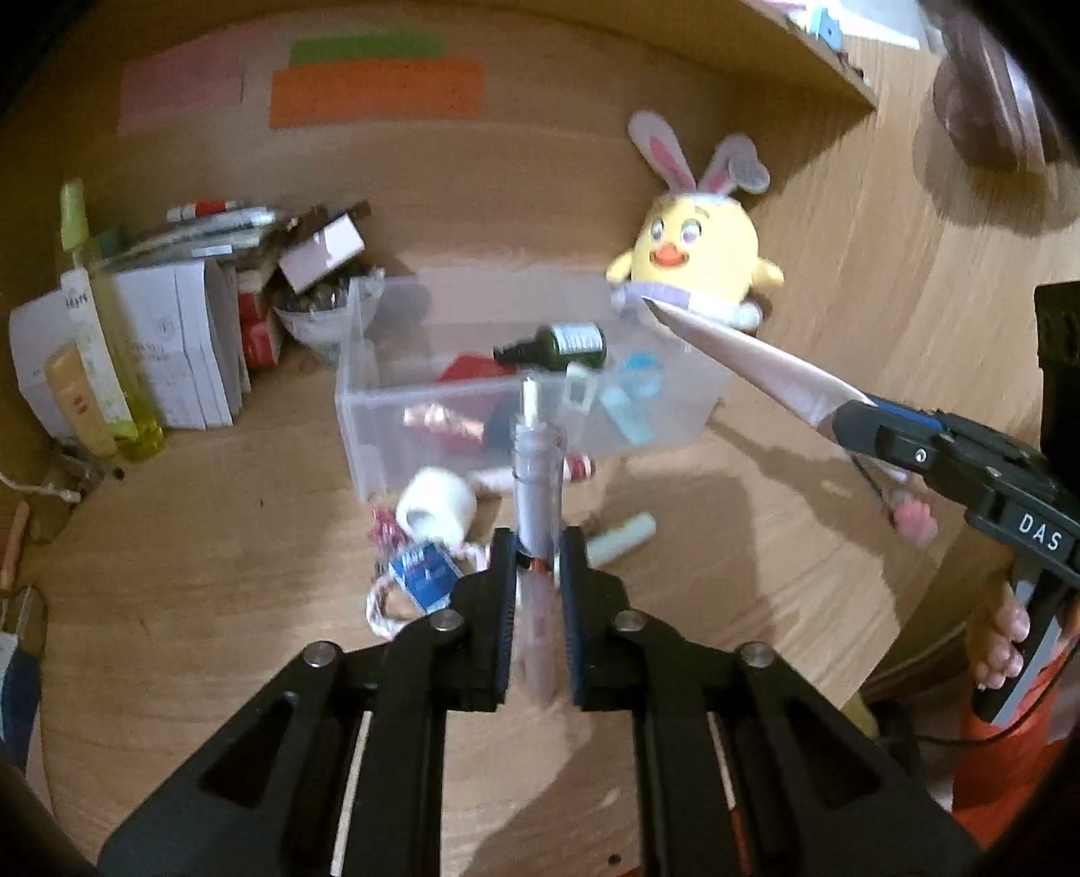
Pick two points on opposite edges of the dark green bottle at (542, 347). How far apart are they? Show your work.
Real size ≈ 9.4 cm
Opposite edges: (493, 349), (606, 345)
Apparent size = √((606 - 493)² + (349 - 345)²) = 113 px
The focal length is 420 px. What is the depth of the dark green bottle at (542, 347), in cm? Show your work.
Depth = focal length · real size / apparent size = 420 · 9.4 / 113 = 34.9 cm
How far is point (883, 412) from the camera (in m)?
0.116
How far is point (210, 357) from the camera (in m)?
0.216
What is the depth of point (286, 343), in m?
0.342
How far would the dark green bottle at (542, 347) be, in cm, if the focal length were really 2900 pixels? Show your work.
Depth = focal length · real size / apparent size = 2900 · 9.4 / 113 = 241.2 cm
